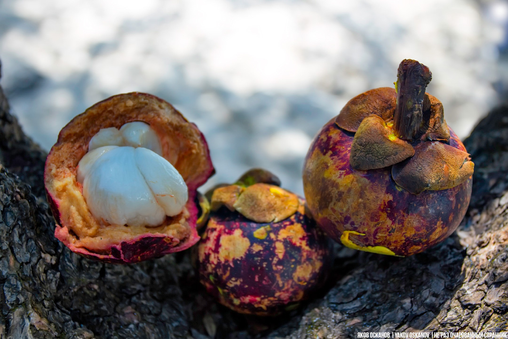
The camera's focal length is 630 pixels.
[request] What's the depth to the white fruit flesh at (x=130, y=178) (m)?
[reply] 0.236 m.
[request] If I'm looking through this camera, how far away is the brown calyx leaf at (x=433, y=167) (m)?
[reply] 0.226 m.
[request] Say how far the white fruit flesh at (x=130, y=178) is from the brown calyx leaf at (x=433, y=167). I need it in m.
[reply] 0.111 m.
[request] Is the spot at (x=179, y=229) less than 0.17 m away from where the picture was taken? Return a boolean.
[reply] False
